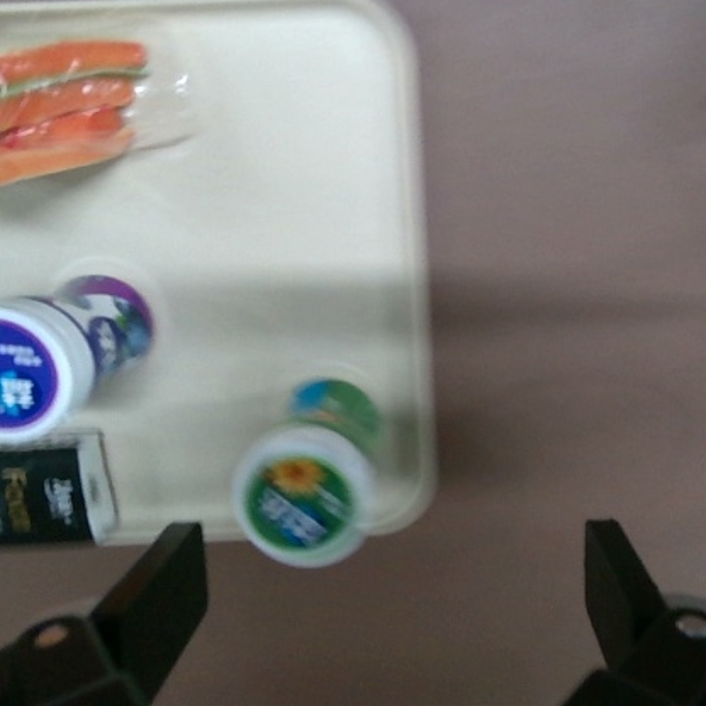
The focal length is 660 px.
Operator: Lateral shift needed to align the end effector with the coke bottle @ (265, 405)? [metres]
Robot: No coke bottle in view
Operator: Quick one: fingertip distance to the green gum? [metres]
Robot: About 0.11 meters
